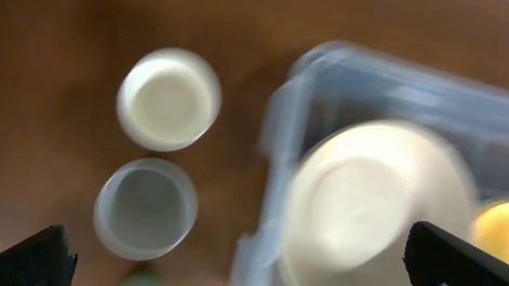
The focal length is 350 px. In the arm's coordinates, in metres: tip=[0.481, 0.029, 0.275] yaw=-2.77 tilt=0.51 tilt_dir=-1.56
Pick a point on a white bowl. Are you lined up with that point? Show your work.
White bowl: pixel (169, 95)
Where the gripper would land: (190, 155)
Gap right in the picture ≈ -0.024 m
Gap up in the picture ≈ 0.063 m
Picture right, in the arm's axes = (cos(yaw), sin(yaw)) = (cos(-2.77), sin(-2.77)) = (-0.932, -0.363)
Picture up, in the arm's axes = (-sin(yaw), cos(yaw)) = (0.363, -0.932)
Move = gap right × picture right + gap up × picture up = -0.024 × (-0.932, -0.363) + 0.063 × (0.363, -0.932) = (0.045, -0.050) m
New position = tip + move = (0.481, 0.029) + (0.045, -0.050) = (0.526, -0.021) m
Distance to move = √(0.045² + (-0.050)²) = 0.067 m
Lined up (within 0.02 m)? 0.067 ≥ 0.02, so no
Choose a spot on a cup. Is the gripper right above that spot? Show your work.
Cup: pixel (145, 209)
Where the gripper would land: (190, 155)
Gap right in the picture ≈ -0.046 m
Gap up in the picture ≈ -0.056 m
Picture right, in the arm's axes = (cos(yaw), sin(yaw)) = (cos(-2.77), sin(-2.77)) = (-0.932, -0.363)
Picture up, in the arm's axes = (-sin(yaw), cos(yaw)) = (0.363, -0.932)
Move = gap right × picture right + gap up × picture up = -0.046 × (-0.932, -0.363) + (-0.056) × (0.363, -0.932) = (0.023, 0.069) m
New position = tip + move = (0.481, 0.029) + (0.023, 0.069) = (0.504, 0.098) m
Distance to move = √(0.023² + 0.069²) = 0.073 m
Lined up (within 0.02 m)? 0.073 ≥ 0.02, so no
